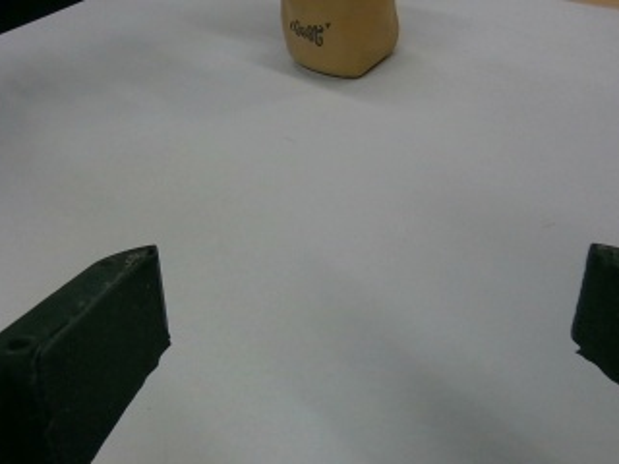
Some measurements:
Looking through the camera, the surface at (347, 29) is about 27.0 centimeters away.
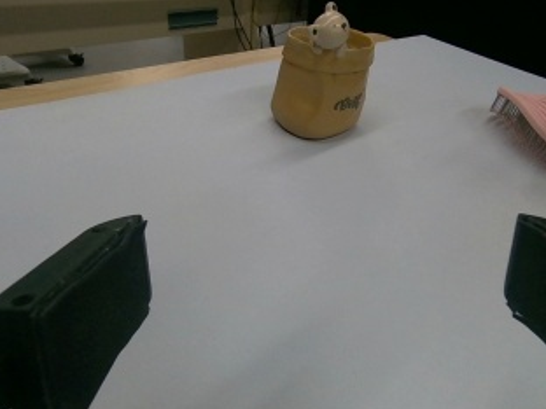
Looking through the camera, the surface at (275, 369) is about 17.0 centimeters away.
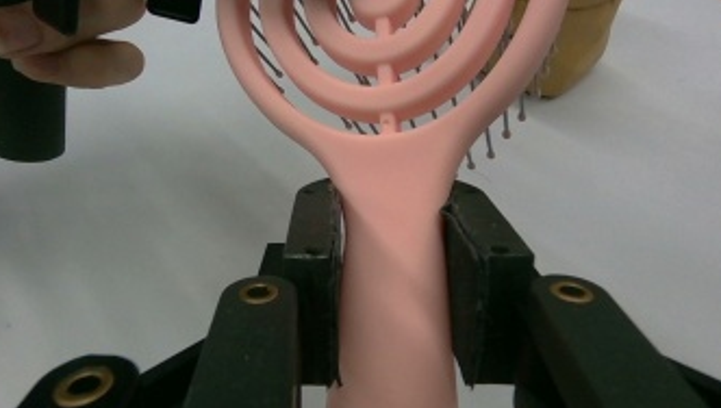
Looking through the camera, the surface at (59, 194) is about 25.9 centimeters away.
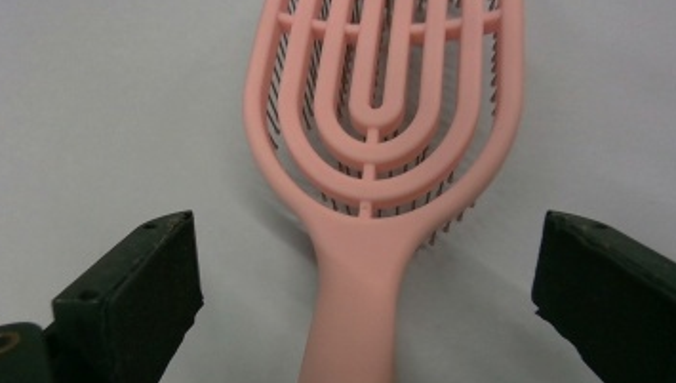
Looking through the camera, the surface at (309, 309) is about 12.2 centimeters away.
